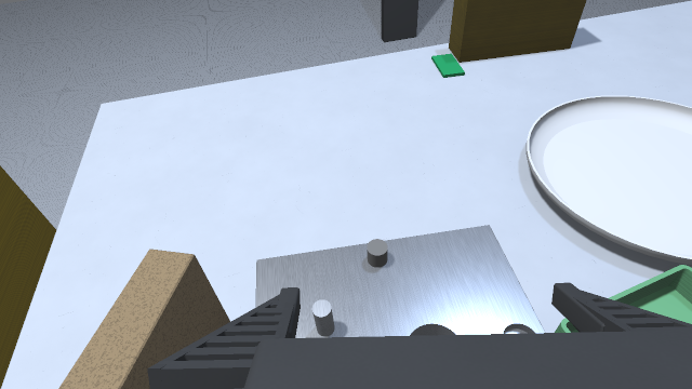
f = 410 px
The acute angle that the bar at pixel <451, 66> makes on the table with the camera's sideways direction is 82°.
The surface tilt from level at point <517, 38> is 90°.
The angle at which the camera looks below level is 45°.
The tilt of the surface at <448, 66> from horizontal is 0°.
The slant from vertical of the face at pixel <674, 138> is 90°.
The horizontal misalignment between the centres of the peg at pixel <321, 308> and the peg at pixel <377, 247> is 68 mm.
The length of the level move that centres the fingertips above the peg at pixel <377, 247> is 104 mm.
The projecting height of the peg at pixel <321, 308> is 27 mm.
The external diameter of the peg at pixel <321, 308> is 12 mm.
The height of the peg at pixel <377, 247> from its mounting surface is 15 mm.
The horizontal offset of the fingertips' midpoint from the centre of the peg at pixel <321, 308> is 71 mm.
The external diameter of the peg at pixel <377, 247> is 16 mm.
